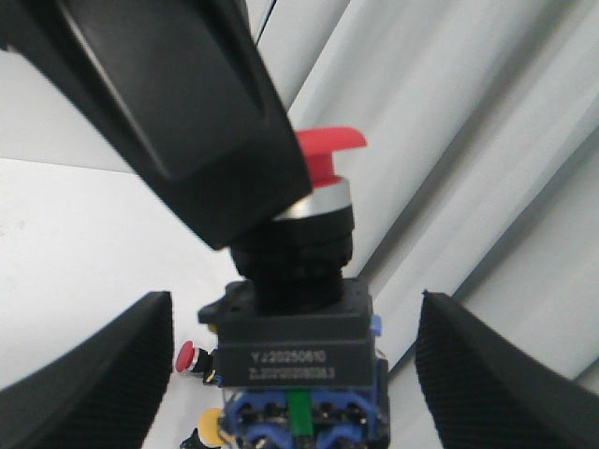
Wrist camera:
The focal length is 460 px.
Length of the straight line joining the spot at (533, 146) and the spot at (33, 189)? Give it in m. 0.661
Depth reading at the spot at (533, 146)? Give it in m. 0.403
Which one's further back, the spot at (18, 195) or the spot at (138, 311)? spot at (18, 195)
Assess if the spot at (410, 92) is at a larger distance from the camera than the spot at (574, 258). yes
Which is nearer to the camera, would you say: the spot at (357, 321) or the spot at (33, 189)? spot at (357, 321)
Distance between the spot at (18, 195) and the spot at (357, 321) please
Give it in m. 0.712
